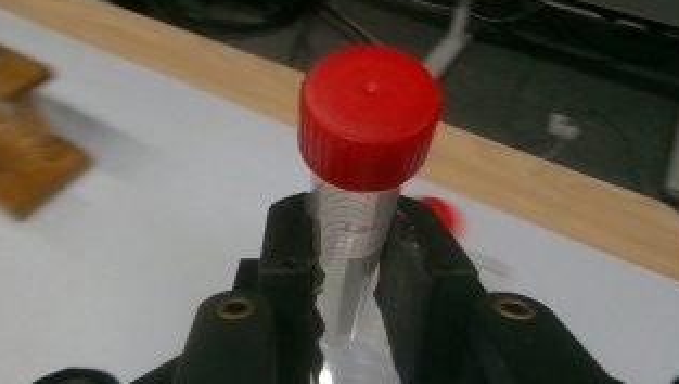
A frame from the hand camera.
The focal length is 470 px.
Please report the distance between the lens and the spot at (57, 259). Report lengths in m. The camera sees the spot at (57, 259) at a depth of 0.284m.
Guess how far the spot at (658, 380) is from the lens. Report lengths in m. The spot at (658, 380) sits 0.270m from the camera.
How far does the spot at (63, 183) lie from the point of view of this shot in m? The spot at (63, 183) is at a depth of 0.320m.
